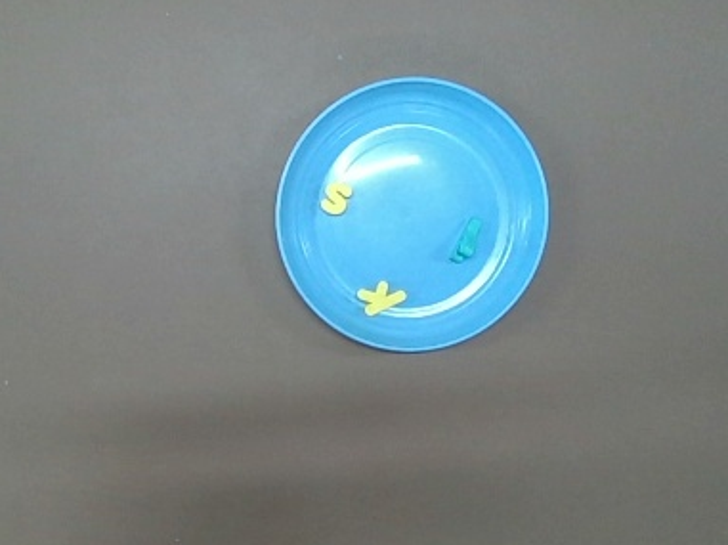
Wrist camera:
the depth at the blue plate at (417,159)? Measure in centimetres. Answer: Depth: 56.3cm.
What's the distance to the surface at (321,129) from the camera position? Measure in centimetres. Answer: Its depth is about 54.1cm.
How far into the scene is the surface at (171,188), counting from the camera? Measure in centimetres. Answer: Around 55.2cm.
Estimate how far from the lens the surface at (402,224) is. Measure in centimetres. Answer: Its depth is about 56.5cm.
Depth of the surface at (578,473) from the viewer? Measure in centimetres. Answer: About 59.3cm from the camera.
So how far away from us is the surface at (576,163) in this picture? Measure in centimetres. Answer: Maybe 58.2cm.
